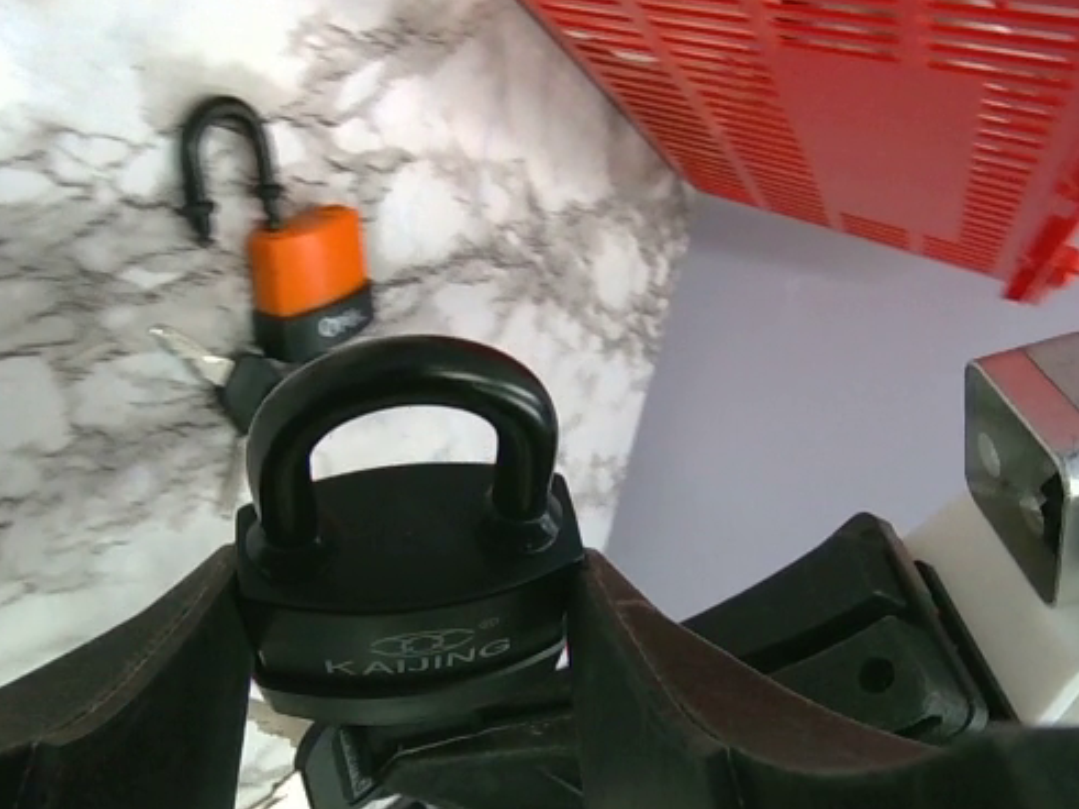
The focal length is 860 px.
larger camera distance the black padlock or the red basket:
The red basket.
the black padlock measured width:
2 inches.
